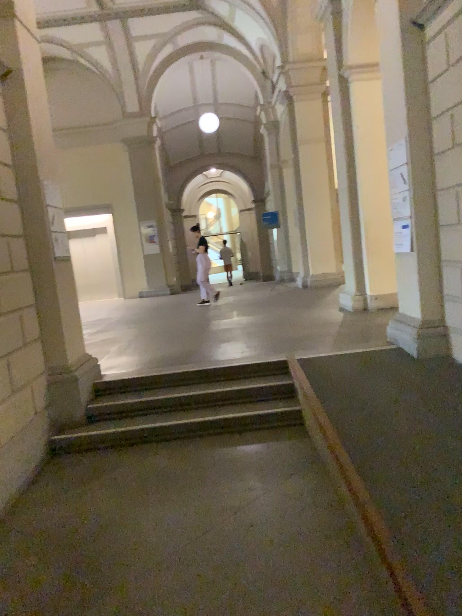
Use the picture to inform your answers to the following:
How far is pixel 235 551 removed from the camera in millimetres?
2508

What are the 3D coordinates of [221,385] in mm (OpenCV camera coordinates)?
(-96, 719, 4660)

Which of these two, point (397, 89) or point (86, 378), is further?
point (86, 378)

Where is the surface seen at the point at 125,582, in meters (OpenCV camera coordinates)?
(-0.49, 1.28, 2.37)

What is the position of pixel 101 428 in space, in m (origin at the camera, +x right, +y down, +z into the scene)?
(-1.09, 1.01, 4.25)

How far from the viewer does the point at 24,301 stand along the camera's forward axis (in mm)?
3904

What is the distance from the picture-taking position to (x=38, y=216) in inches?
164

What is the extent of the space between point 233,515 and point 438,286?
8.26 feet

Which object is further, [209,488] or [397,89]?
[397,89]

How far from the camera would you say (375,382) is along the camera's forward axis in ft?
12.8

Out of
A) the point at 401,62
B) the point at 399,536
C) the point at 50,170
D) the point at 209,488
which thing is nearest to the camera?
the point at 399,536

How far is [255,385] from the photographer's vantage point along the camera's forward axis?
14.9 feet

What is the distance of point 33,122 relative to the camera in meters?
4.30

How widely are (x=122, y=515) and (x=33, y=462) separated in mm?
1067

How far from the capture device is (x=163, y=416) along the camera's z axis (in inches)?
172

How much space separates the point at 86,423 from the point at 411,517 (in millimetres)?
2920

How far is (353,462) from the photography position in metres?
2.82

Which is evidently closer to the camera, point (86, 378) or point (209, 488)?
point (209, 488)

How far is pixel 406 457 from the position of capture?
2.80m

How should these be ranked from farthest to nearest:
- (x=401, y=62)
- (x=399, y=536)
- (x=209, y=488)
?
(x=401, y=62), (x=209, y=488), (x=399, y=536)

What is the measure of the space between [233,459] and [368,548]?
1.40m

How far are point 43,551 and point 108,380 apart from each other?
2.21 m

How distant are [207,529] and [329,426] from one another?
98cm
